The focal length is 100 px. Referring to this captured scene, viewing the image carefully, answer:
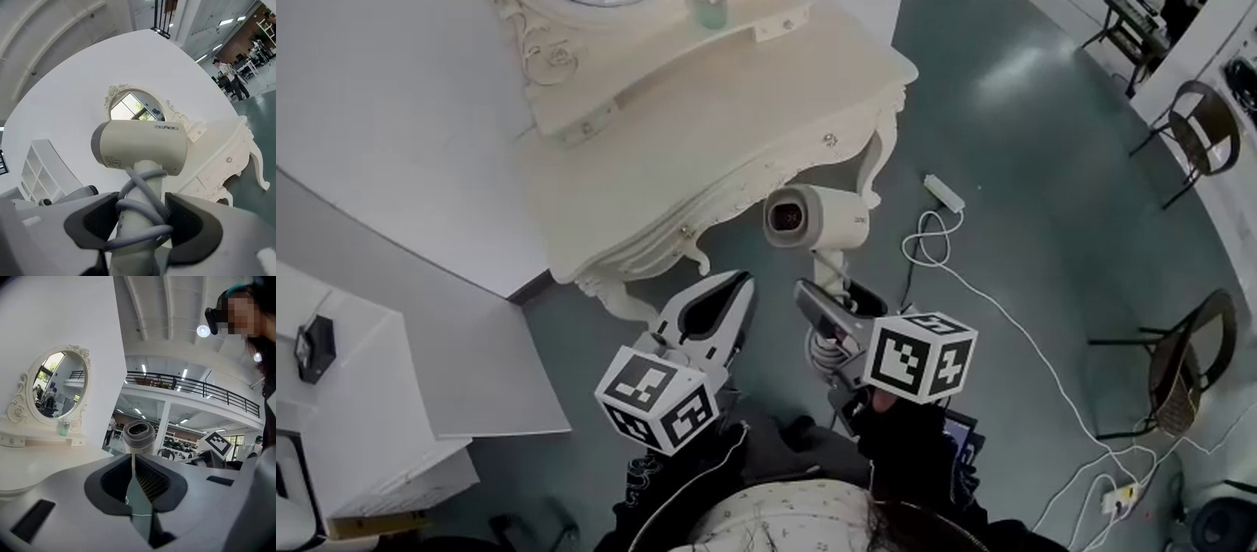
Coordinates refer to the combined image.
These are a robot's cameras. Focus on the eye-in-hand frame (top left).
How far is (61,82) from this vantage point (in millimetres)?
866

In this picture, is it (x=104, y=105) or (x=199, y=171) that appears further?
(x=104, y=105)

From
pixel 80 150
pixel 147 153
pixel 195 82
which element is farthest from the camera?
pixel 80 150

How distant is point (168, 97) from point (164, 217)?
86.4 cm

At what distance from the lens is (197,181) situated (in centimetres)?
42.0

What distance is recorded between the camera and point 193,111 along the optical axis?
771mm

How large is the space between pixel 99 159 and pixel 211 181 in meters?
0.58

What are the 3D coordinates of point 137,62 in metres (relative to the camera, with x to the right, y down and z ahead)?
(-0.012, -0.717, 0.787)

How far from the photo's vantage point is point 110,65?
0.80 m

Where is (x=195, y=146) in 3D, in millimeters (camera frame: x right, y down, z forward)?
(467, 63, 708)

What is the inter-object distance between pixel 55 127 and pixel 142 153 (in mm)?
1277

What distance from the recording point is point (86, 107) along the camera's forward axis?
85.3 cm

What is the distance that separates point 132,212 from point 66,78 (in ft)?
4.42

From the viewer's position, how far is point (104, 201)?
0.07 metres

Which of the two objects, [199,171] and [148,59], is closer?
[199,171]

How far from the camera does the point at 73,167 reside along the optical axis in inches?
37.01

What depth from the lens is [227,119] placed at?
2.469 feet
